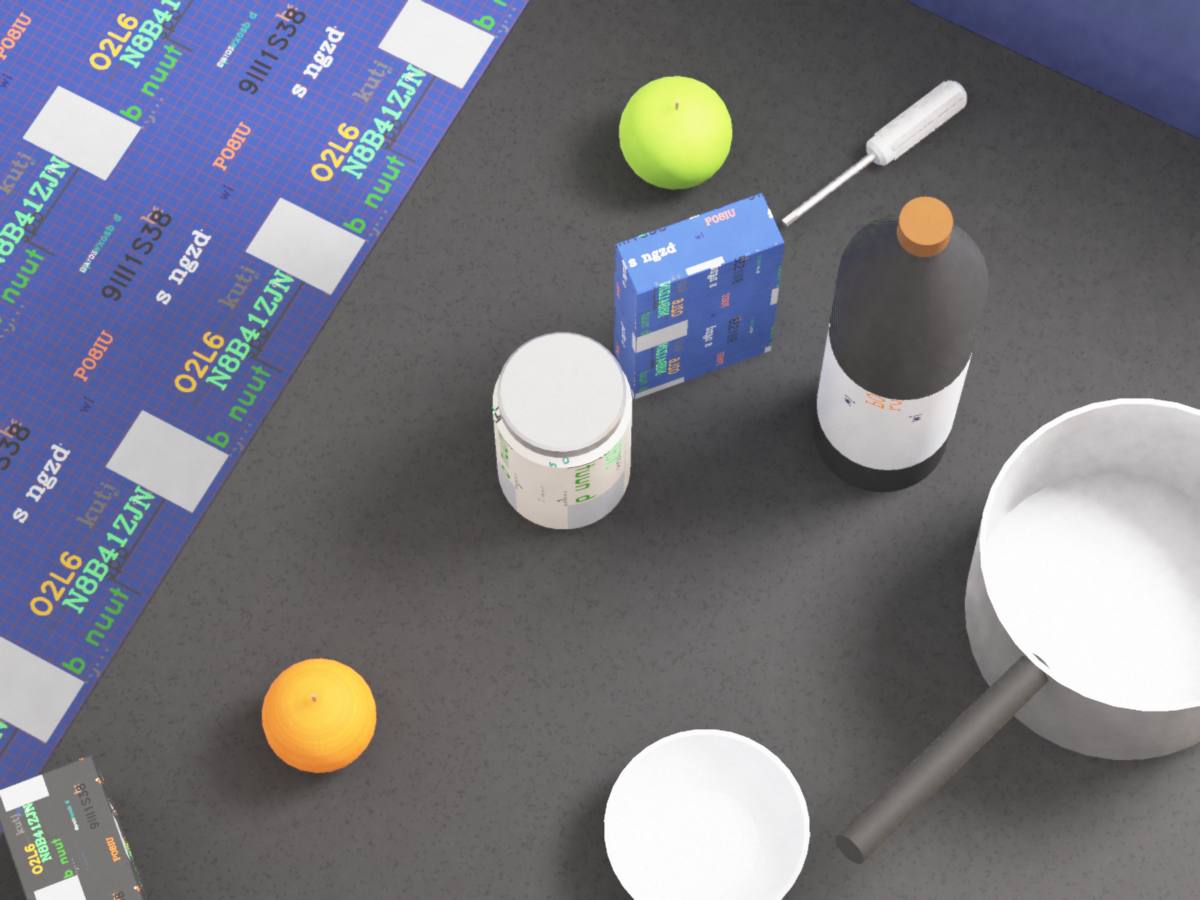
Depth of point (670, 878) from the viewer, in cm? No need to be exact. 196 cm
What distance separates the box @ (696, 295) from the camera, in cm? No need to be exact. 197 cm
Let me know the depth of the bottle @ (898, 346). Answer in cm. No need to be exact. 185 cm
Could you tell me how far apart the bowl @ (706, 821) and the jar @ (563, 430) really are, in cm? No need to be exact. 26 cm
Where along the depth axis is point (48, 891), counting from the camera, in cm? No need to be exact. 189 cm
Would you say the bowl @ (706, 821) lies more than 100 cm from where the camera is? yep
